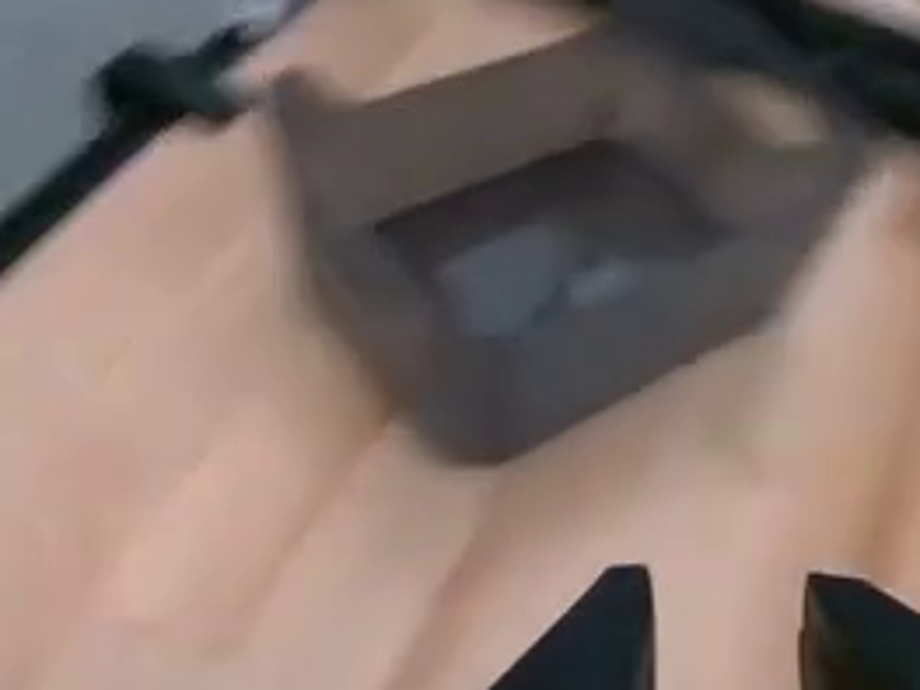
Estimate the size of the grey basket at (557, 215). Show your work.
Actual span ≈ 19.2 cm
Opposite edges: (311, 279), (840, 198)
Span in pixels = √((840 - 311)² + (279 - 198)²) = 535 px
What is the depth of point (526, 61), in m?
0.447
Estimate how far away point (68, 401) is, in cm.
37.4
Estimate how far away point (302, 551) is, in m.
0.359
